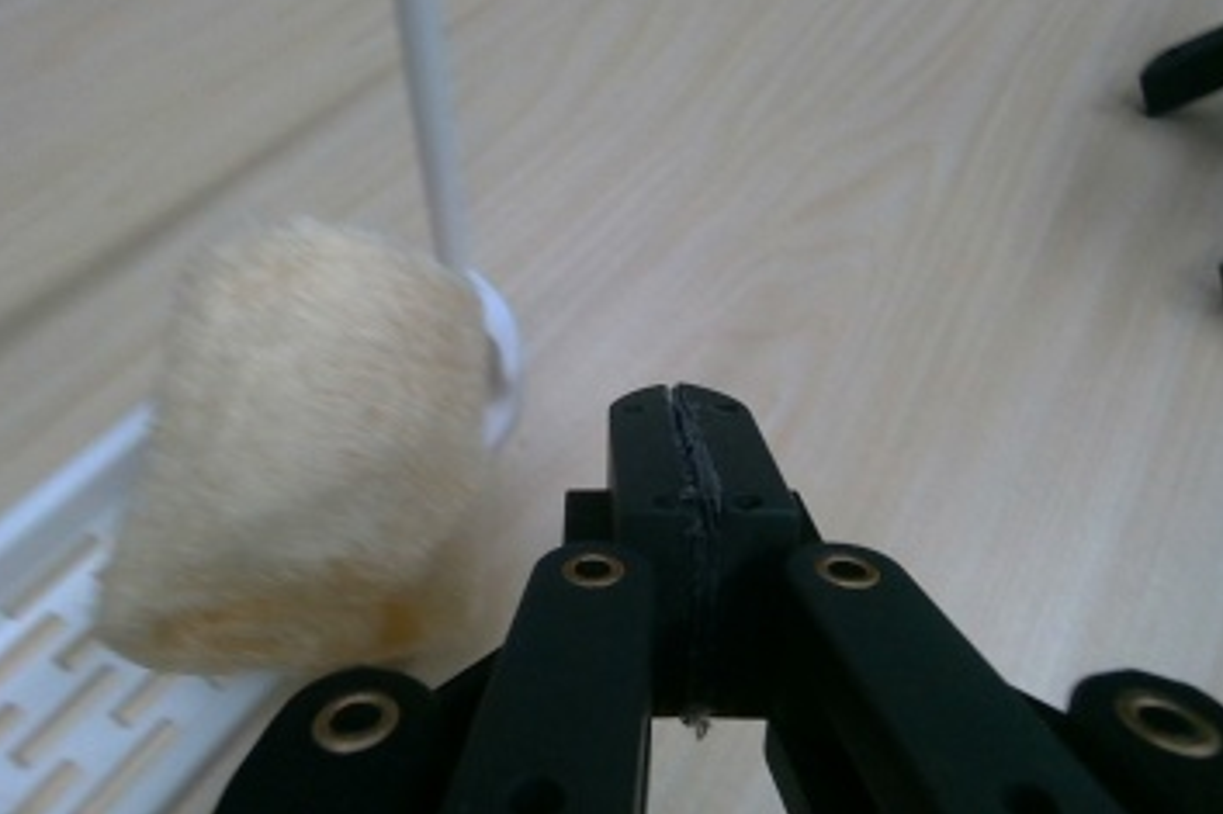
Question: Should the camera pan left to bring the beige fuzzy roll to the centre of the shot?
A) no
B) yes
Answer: B)

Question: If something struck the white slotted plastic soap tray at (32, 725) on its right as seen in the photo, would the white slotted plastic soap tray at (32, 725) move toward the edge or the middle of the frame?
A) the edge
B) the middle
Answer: A)

